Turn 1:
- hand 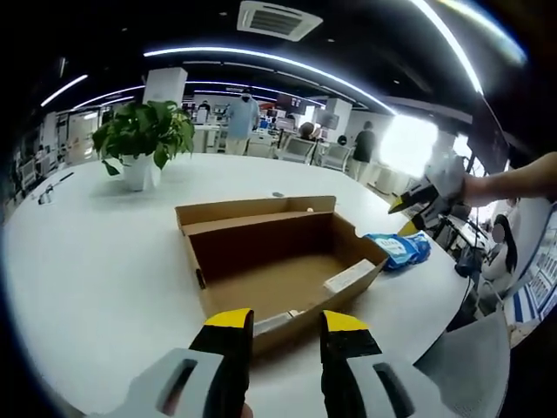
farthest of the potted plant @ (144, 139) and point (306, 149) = point (306, 149)
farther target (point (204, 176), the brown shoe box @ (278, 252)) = point (204, 176)
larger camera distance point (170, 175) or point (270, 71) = point (270, 71)
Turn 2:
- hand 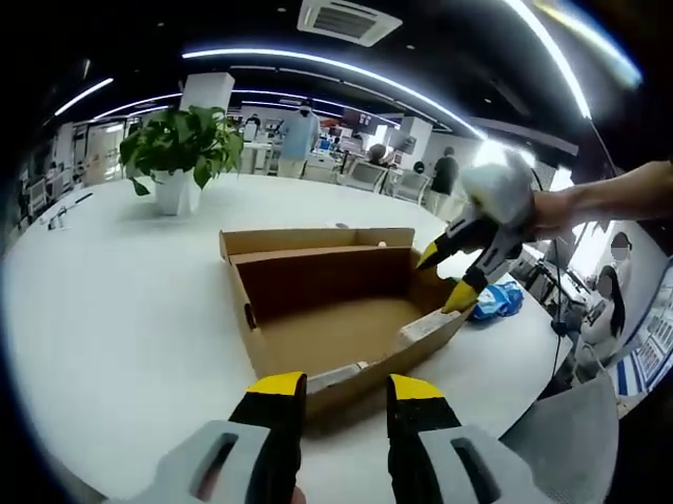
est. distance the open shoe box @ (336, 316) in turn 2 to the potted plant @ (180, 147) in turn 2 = 19.0 inches
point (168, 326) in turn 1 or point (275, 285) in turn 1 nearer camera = point (168, 326) in turn 1
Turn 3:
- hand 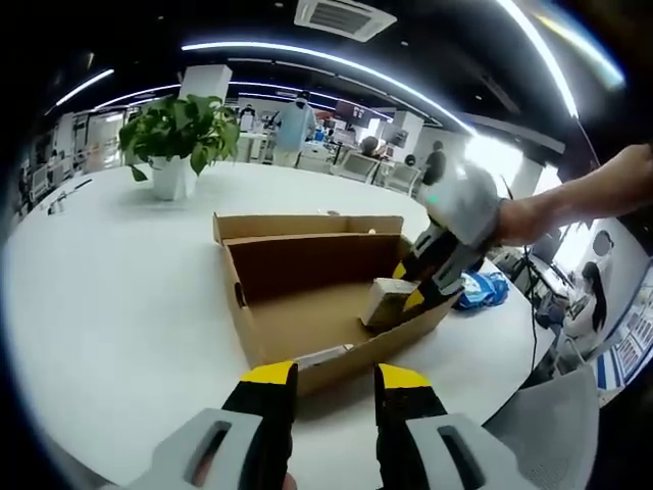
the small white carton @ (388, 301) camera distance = 10.3 inches
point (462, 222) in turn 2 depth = 10.6 inches
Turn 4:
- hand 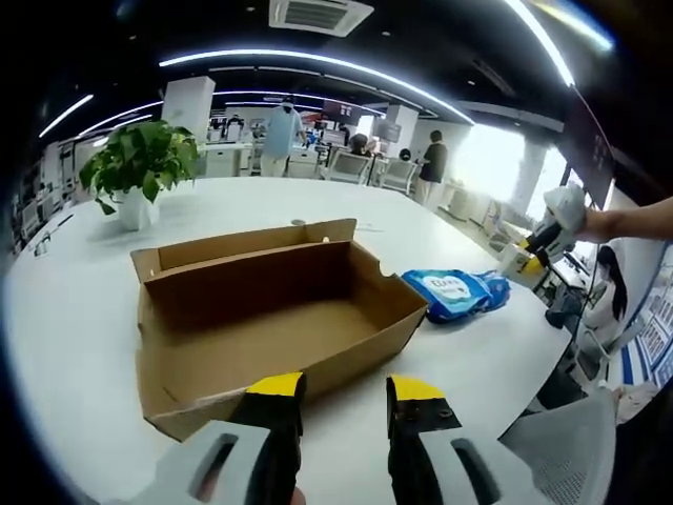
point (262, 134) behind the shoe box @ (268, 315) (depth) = 86.1 inches
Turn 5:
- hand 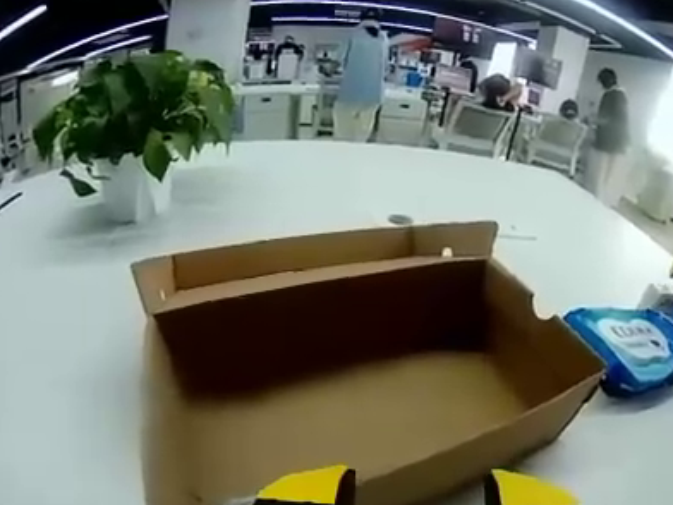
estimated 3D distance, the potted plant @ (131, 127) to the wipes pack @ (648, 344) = 29.0 inches
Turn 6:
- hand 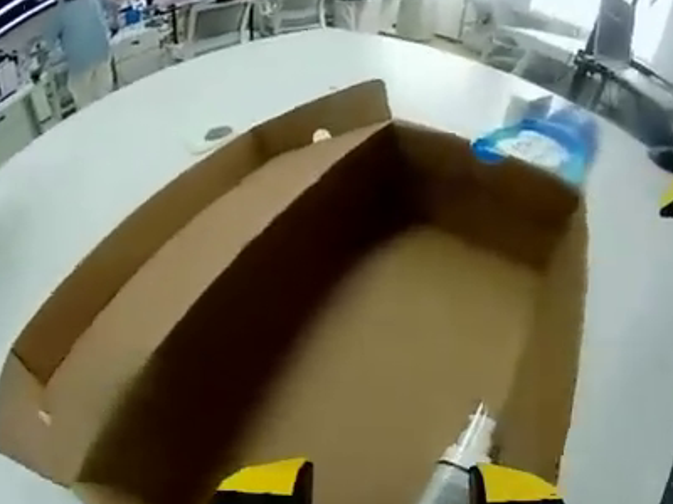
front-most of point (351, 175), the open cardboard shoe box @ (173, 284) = the open cardboard shoe box @ (173, 284)
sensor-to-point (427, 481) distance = 6.2 inches
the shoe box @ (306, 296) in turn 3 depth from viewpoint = 12.1 inches
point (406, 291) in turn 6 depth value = 9.8 inches
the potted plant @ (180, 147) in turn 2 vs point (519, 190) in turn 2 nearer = point (519, 190) in turn 2
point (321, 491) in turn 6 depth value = 6.2 inches
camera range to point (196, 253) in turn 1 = 9.2 inches
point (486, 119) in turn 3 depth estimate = 112.9 inches
